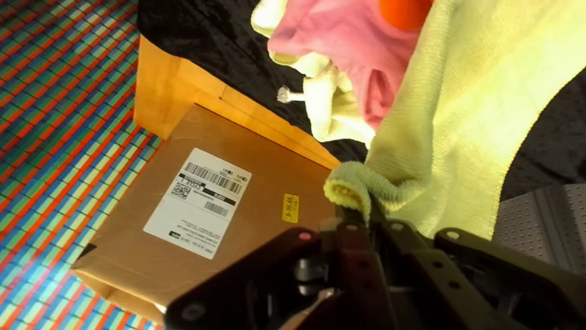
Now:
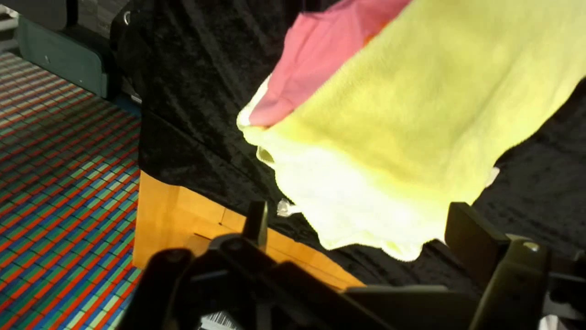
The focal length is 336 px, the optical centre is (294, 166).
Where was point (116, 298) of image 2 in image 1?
[117, 146]
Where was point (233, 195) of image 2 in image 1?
[236, 74]
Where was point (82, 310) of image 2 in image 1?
[87, 154]
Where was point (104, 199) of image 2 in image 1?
[91, 45]
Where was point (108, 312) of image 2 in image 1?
[111, 158]
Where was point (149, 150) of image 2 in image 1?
[150, 14]
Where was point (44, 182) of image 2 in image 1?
[22, 17]
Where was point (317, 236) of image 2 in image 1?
[310, 125]
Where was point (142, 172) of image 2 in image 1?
[139, 33]
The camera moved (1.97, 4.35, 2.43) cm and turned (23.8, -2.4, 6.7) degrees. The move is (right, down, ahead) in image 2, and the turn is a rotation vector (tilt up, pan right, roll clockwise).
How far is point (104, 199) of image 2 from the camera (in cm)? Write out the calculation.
In image 1: (91, 45)
Lens distortion: small
With the camera's turn undone = (91, 45) rotated by (-23.8, 2.4, -6.7) degrees = (114, 212)
Shift in y = 212 − 199 = 13 px
Pixels from centre = 212 − 166 = 46 px
Depth = (focal length × move down − pixels from centre × move ahead) / shift = (336 × 4.35 − 46 × 2.43) / 13 = (1461.6 − 111.78) / 13 = 1349.82 / 13 = 103.8 cm
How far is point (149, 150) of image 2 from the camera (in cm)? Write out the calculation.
In image 1: (150, 14)
Lens distortion: small
With the camera's turn undone = (150, 14) rotated by (-23.8, 2.4, -6.7) degrees = (170, 179)
Shift in y = 179 − 150 = 29 px
Pixels from centre = 179 − 166 = 13 px
Depth = (focal length × move down − pixels from centre × move ahead) / shift = (336 × 4.35 − 13 × 2.43) / 29 = (1461.6 − 31.59) / 29 = 1430.01 / 29 = 49.3 cm
